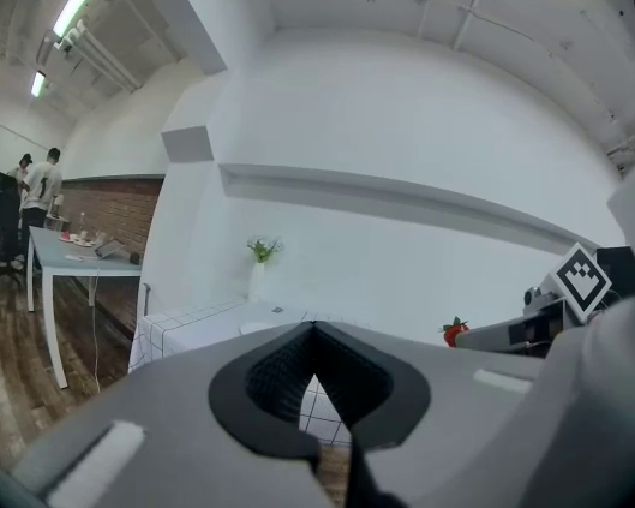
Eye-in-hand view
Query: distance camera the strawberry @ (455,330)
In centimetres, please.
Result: 18.0
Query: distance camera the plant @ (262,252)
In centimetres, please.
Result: 89.2
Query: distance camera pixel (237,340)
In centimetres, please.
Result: 8.5
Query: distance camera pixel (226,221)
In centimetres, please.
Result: 106.0
